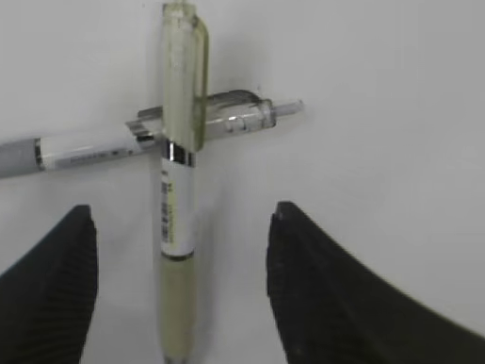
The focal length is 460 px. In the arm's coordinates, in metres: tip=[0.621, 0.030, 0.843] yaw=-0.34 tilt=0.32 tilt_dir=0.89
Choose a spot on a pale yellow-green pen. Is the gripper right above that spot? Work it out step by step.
Pale yellow-green pen: at (184, 63)
Spot straight below the gripper: (167, 183)
Error right in the picture ≈ 0.005 m
Error up in the picture ≈ 0.039 m
Picture right, in the arm's axes = (cos(yaw), sin(yaw)) = (cos(-0.34), sin(-0.34)) = (0.943, -0.333)
Picture up, in the arm's axes = (-sin(yaw), cos(yaw)) = (0.333, 0.943)
Move = error right × picture right + error up × picture up = 0.005 × (0.943, -0.333) + 0.039 × (0.333, 0.943) = (0.018, 0.035) m
New position = tip + move = (0.621, 0.030) + (0.018, 0.035) = (0.639, 0.065) m
Length of the move = √(0.018² + 0.035²) = 0.039 m
Lined up (within 0.02 m)? 0.039 ≥ 0.02, so no
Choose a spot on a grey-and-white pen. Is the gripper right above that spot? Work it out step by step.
Grey-and-white pen: at (24, 157)
Spot straight below the gripper: (167, 183)
Error right in the picture ≈ -0.048 m
Error up in the picture ≈ 0.007 m
Picture right, in the arm's axes = (cos(yaw), sin(yaw)) = (cos(-0.34), sin(-0.34)) = (0.943, -0.333)
Picture up, in the arm's axes = (-sin(yaw), cos(yaw)) = (0.333, 0.943)
Move = error right × picture right + error up × picture up = -0.048 × (0.943, -0.333) + 0.007 × (0.333, 0.943) = (-0.043, 0.023) m
New position = tip + move = (0.621, 0.030) + (-0.043, 0.023) = (0.578, 0.053) m
Length of the move = √((-0.043)² + 0.023²) = 0.049 m
Lined up (within 0.02 m)? 0.049 ≥ 0.02, so no
